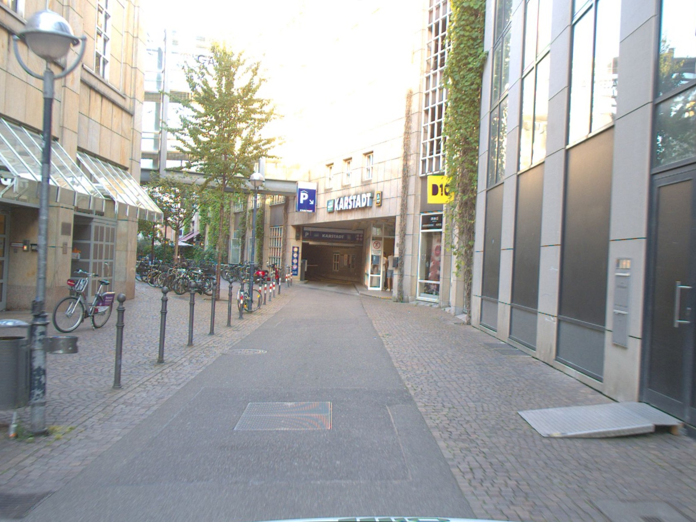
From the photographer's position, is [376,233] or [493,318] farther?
[376,233]

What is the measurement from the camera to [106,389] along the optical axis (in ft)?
26.8

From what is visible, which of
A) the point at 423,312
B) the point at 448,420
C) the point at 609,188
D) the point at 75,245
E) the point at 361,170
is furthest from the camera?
the point at 361,170

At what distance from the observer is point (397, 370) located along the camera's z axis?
9.92 metres

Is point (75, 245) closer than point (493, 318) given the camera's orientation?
No

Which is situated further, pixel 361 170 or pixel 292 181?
pixel 292 181

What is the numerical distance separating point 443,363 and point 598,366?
7.99 feet

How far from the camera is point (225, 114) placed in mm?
24556

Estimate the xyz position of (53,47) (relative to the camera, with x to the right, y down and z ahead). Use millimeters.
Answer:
(-2543, -1760, 6086)

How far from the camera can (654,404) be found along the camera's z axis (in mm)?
7059

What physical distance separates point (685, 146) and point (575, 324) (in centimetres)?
321

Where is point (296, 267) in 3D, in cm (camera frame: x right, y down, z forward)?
(-303, 38, 4118)

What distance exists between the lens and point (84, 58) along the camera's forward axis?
6.11 m

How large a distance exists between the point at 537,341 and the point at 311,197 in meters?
25.9

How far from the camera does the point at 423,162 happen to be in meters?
26.7

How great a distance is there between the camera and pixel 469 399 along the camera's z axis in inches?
309

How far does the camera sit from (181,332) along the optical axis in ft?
47.2

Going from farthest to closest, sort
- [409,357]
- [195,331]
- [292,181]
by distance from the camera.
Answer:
[292,181] → [195,331] → [409,357]

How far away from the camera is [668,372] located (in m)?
6.80

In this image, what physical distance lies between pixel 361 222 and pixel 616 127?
25560mm

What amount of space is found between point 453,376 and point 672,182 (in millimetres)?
3829

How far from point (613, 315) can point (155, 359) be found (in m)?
6.42

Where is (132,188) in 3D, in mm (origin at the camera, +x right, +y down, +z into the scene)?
(-6106, -1960, 19991)
